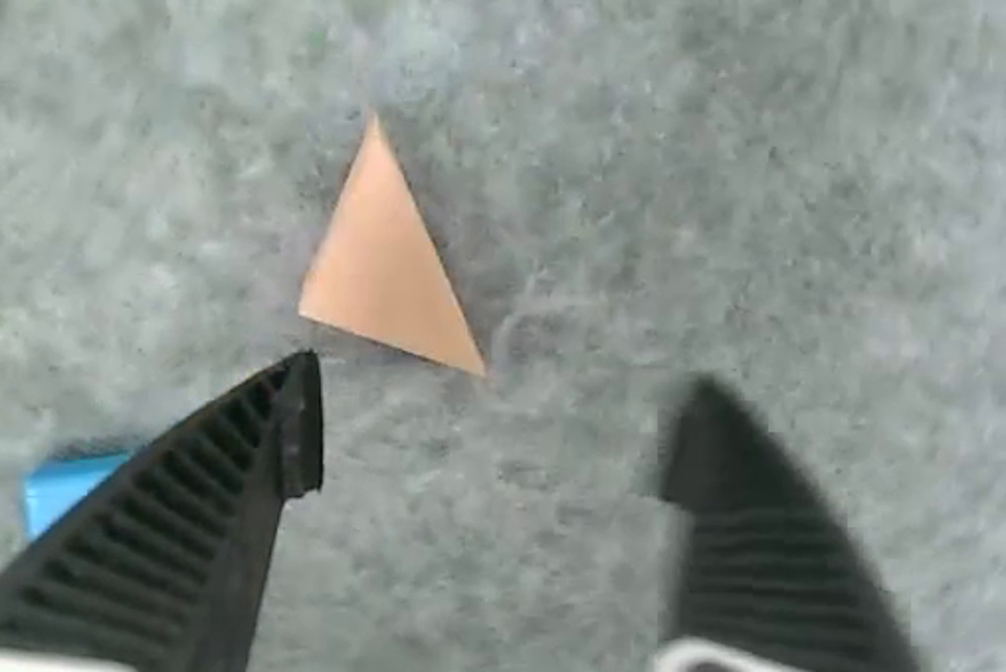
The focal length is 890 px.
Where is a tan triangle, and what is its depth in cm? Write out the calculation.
Location: (383, 268)
Opposite edges: (300, 301), (433, 243)
Span in the image = sqrt((433 - 300)^2 + (301 - 243)^2) = 145 px
Actual span: about 2.5 cm
Depth = focal length * actual span / span in the image = 890 * 2.5 / 145 = 15.3 cm
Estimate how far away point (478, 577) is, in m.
0.170
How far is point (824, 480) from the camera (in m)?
0.177
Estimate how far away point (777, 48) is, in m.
0.162
